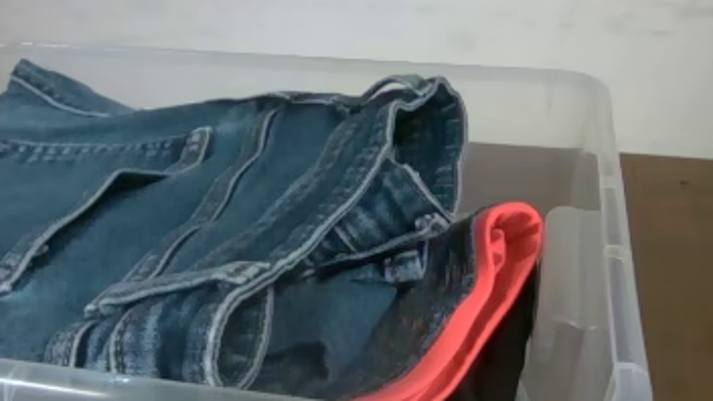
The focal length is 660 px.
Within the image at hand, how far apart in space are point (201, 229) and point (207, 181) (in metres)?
0.050

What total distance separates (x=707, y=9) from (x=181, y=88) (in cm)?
42.1

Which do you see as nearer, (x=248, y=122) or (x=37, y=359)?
(x=37, y=359)

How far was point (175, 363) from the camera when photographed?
0.639 ft

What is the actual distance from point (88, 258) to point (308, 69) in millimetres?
185

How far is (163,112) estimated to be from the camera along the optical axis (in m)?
0.400

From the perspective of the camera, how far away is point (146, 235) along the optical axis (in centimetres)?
27.7

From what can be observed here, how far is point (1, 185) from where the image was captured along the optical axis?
35.3 cm

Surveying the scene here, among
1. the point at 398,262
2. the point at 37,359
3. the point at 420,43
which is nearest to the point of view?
the point at 37,359

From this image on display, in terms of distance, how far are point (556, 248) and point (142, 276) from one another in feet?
0.532

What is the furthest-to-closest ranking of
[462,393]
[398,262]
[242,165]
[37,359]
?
[242,165], [398,262], [462,393], [37,359]

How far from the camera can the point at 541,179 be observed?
385 millimetres

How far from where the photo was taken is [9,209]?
0.327 metres

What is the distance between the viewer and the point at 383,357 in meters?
0.241

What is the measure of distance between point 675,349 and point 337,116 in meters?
0.230

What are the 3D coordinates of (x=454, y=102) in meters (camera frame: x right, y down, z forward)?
(0.052, -0.051, 0.341)

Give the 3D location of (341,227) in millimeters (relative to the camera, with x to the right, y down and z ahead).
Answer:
(-5, 10, 252)

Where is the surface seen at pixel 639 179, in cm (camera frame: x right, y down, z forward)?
(24.5, -1.8, 54.1)

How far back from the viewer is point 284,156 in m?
0.330

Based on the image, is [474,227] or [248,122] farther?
[248,122]

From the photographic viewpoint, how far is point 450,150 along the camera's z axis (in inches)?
12.79

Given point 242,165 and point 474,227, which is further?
point 242,165

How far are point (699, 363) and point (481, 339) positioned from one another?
0.564 feet
